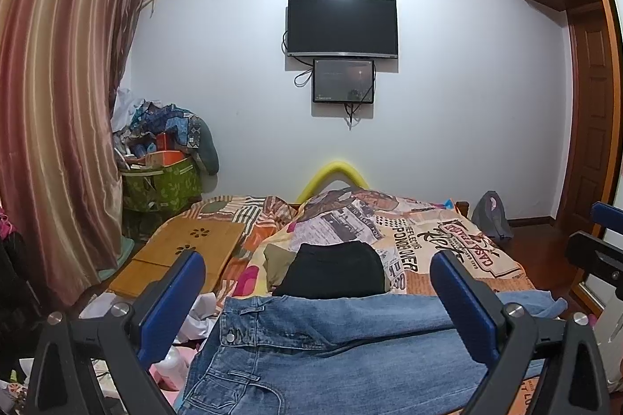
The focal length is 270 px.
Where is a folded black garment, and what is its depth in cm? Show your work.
Pixel: (334, 270)
Edges: (286, 272), (383, 267)
Size in pixels = sqrt((383 - 286)^2 + (272 - 267)^2) = 97 px
Physical size: about 24.2 cm
Depth = focal length * physical size / size in pixels = 270 * 24.2 / 97 = 67.4 cm
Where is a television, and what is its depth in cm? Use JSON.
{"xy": [342, 26], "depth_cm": 159.8}
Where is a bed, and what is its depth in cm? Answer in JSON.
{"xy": [458, 244], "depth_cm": 74.6}
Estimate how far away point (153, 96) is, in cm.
182.6
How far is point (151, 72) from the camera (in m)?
1.782
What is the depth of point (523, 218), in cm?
194.0
